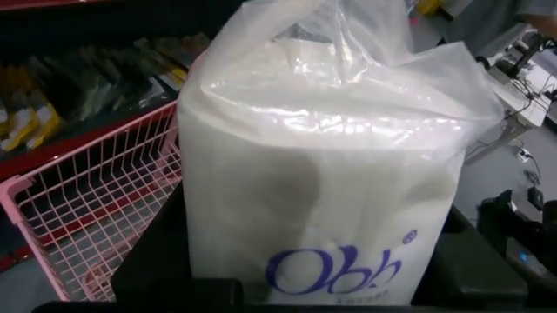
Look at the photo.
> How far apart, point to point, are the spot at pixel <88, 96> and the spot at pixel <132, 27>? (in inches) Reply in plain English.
Just about 12.0 inches.
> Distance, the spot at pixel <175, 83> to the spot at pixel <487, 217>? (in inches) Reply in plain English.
The distance is about 78.5 inches.
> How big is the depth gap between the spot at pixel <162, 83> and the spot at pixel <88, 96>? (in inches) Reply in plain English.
5.4 inches farther.
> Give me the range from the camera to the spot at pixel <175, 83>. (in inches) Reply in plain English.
That's 36.8 inches.
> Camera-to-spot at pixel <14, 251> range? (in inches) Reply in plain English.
The camera is 36.5 inches from the spot at pixel <14, 251>.
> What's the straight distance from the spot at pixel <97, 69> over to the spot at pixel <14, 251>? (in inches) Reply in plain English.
Straight line: 26.3 inches.
